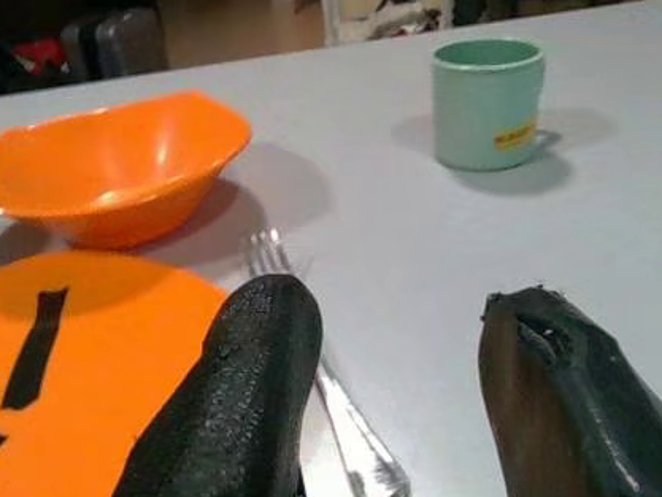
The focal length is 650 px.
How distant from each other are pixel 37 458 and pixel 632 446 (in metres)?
0.27

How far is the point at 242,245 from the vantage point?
16.66 inches

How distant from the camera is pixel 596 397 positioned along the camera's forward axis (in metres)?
0.07

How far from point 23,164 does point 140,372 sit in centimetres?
22.8

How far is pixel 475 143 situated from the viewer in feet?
1.52

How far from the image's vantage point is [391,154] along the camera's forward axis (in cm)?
52.2

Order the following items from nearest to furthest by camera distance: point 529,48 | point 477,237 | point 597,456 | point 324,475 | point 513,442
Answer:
1. point 597,456
2. point 513,442
3. point 324,475
4. point 477,237
5. point 529,48

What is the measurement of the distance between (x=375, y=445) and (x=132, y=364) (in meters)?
0.13

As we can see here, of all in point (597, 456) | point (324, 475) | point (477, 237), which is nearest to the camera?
point (597, 456)

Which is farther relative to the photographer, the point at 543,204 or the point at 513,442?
the point at 543,204

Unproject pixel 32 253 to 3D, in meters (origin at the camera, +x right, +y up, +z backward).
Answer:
(-0.199, -0.004, -0.435)

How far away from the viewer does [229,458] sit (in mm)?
61

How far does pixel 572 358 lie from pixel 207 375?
1.61 inches

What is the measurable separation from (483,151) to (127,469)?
43.0 centimetres

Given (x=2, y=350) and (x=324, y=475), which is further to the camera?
(x=2, y=350)

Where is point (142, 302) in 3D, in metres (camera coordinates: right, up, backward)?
(-0.104, -0.030, -0.358)

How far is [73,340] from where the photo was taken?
1.111 feet

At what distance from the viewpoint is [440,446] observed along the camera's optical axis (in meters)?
0.27

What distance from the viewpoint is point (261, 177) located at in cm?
50.7

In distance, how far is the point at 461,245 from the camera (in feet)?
1.31

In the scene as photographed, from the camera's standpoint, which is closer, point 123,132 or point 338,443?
point 338,443

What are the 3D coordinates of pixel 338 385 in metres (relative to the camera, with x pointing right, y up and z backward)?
(0.004, -0.064, -0.301)

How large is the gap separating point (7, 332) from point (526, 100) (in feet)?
1.18
